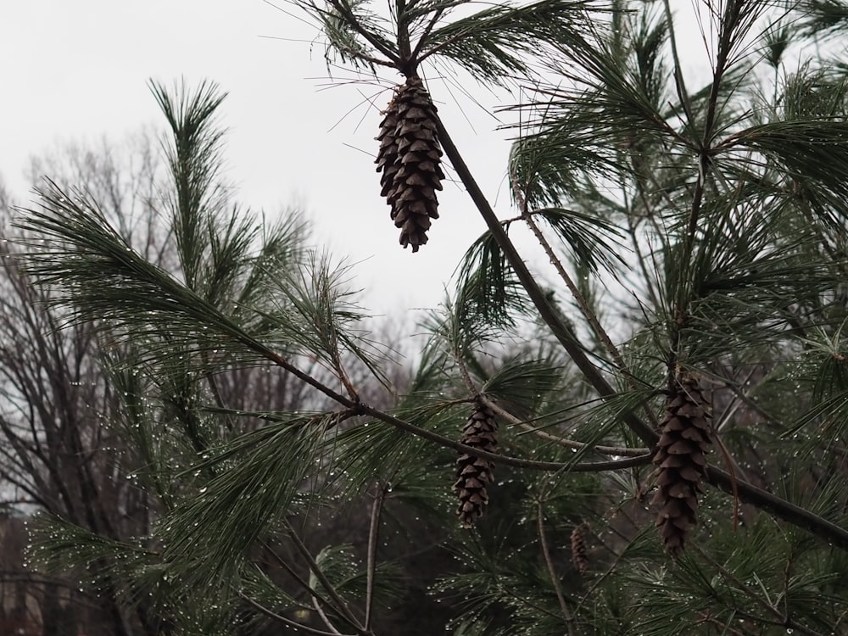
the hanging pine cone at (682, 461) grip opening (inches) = 1.4
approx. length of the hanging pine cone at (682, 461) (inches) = 4.9
